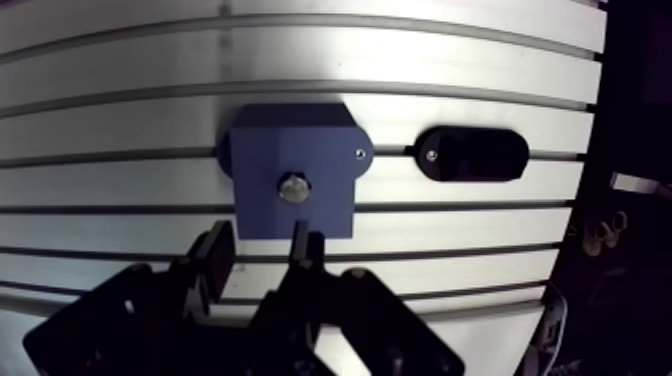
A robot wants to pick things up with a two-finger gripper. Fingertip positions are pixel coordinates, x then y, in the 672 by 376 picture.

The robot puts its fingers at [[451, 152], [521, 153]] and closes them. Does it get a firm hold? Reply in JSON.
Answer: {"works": false, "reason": "slips"}

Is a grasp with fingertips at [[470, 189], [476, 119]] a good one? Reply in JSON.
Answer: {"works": true}

